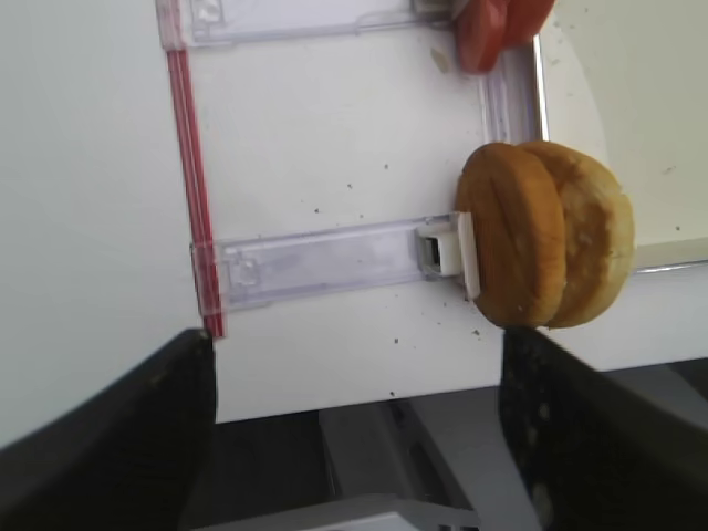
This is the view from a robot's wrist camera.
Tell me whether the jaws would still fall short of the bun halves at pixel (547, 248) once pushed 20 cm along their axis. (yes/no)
No.
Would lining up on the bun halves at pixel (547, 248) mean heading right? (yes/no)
Yes.
